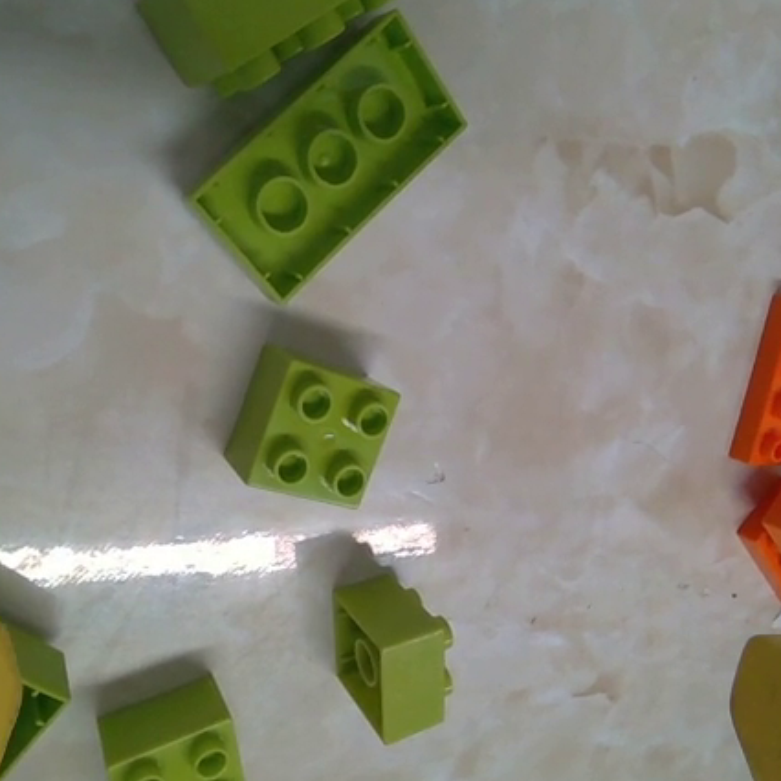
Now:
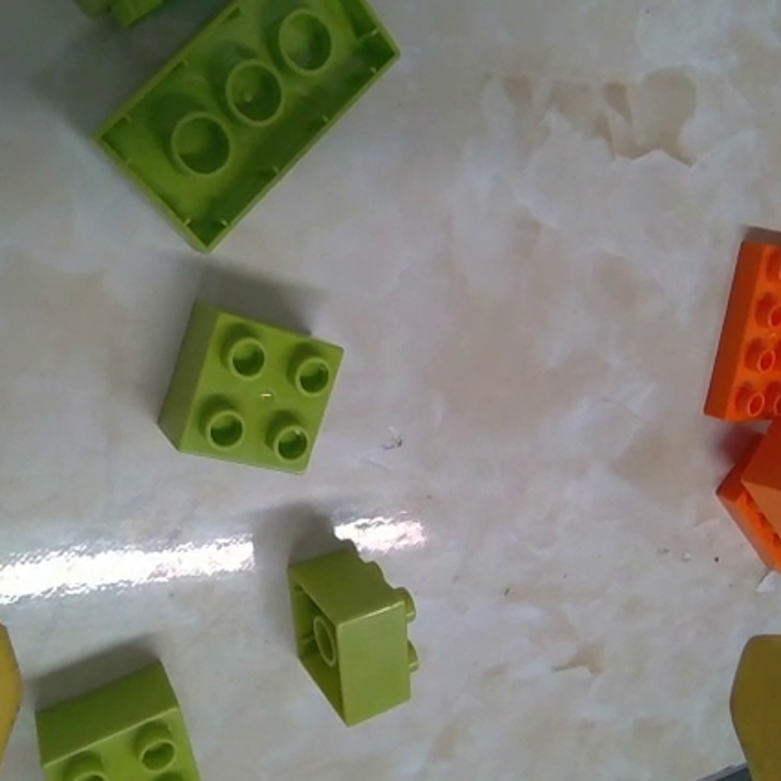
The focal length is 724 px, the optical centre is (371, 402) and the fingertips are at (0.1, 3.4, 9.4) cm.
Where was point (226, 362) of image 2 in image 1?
[296, 405]
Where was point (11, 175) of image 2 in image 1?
[111, 229]
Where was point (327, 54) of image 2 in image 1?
[400, 123]
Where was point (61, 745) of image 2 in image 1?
[123, 749]
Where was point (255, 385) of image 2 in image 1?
[320, 427]
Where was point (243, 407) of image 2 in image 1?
[307, 447]
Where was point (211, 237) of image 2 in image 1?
[287, 290]
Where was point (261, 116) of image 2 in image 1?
[337, 180]
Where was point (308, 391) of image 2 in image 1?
[367, 433]
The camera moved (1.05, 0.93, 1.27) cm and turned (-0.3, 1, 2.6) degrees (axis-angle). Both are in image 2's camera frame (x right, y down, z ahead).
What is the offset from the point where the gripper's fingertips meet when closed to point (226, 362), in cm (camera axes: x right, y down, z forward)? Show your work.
In image 1: (296, 405)
Lens distortion: small
With the camera's turn undone = (296, 405) rotated by (0.3, -1, -2.6) degrees = (283, 405)
Disparity in x = 283 - 226 = 57 px
Pixels from centre = 283 - 371 = -88 px
Depth = (focal length * move right - pixels from centre * move ahead) / disparity = (724 * 1.05 - (-88) * 1.27) / 57 = (760.2 - (-111.76)) / 57 = 871.96 / 57 = 15.3 cm
Right of the camera = (x - centre x) * depth / focal length = (226 - 371) * 15.3 / 724 = -3.1 cm
Down from the camera = (y - centre y) * depth / focal length = (362 - 402) * 15.3 / 724 = -0.8 cm
Offset = (right, down, depth) - fingertips = (-3.1, -0.8, 15.3) - (0.1, 3.4, 9.4) = (-3.2, -4.2, 5.9) cm
Between the fingers? no
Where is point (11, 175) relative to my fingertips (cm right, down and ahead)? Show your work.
In image 1: (111, 229)
Lens distortion: small
With the camera's turn undone = (111, 229) rotated by (0.3, -1, -2.6) degrees = (89, 236)
Disparity in x = 89 - 11 = 78 px
Pixels from centre = 89 - 371 = -282 px
Depth = (focal length * move right - pixels from centre * move ahead) / disparity = (724 * 1.05 - (-282) * 1.27) / 78 = (760.2 - (-358.14)) / 78 = 1118.34 / 78 = 14.3 cm
Right of the camera = (x - centre x) * depth / focal length = (11 - 371) * 14.3 / 724 = -7.1 cm
Down from the camera = (y - centre y) * depth / focal length = (175 - 402) * 14.3 / 724 = -4.5 cm
Offset = (right, down, depth) - fingertips = (-7.1, -4.5, 14.3) - (0.1, 3.4, 9.4) = (-7.2, -7.9, 4.9) cm
Between the fingers? no
